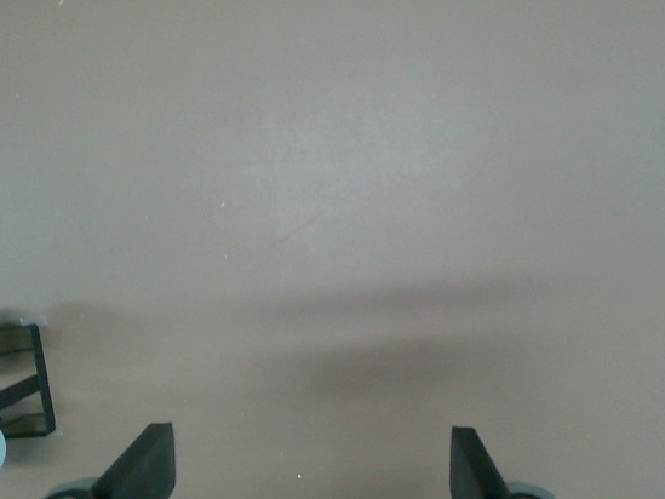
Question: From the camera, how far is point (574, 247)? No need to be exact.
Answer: 20 in

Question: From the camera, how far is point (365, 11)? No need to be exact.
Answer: 20 in

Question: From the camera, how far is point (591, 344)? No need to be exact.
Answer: 20 in

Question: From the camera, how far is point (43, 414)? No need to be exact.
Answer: 22 in

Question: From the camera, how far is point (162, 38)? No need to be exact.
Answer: 20 in

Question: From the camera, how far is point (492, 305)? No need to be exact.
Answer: 20 in

